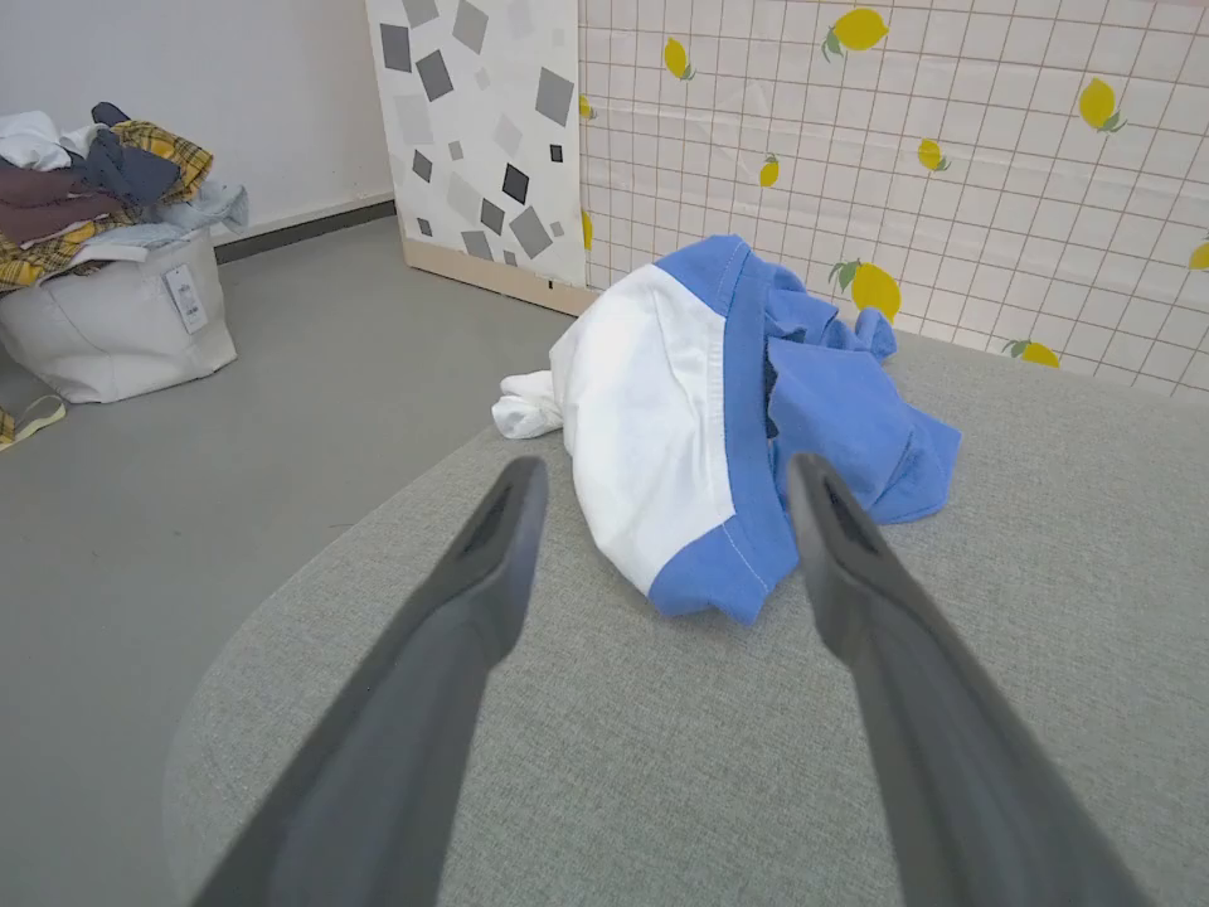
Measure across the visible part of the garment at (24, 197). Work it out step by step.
True span ≈ 10.4 cm
Endpoints: (21, 242), (26, 170)
Span in the image = √((26 − 21)² + (242 − 170)²) = 72 px
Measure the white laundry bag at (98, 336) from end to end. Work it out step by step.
True span ≈ 35.7 cm
Endpoints: (19, 363), (222, 296)
Span in the image = √((222 − 19)² + (363 − 296)²) = 214 px
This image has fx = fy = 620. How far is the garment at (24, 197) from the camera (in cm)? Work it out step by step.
Depth = focal length × true span ÷ span in the image = 620 × 10.4 ÷ 72 = 89.6 cm
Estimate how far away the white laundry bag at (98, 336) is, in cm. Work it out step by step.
Depth = focal length × true span ÷ span in the image = 620 × 35.7 ÷ 214 = 103.4 cm
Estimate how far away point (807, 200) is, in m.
0.982
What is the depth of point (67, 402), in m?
1.104
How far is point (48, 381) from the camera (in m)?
1.069
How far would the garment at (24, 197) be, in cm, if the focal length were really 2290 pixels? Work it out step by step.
Depth = focal length × true span ÷ span in the image = 2290 × 10.4 ÷ 72 = 330.8 cm
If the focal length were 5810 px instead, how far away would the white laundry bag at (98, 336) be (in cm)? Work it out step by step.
Depth = focal length × true span ÷ span in the image = 5810 × 35.7 ÷ 214 = 969.2 cm
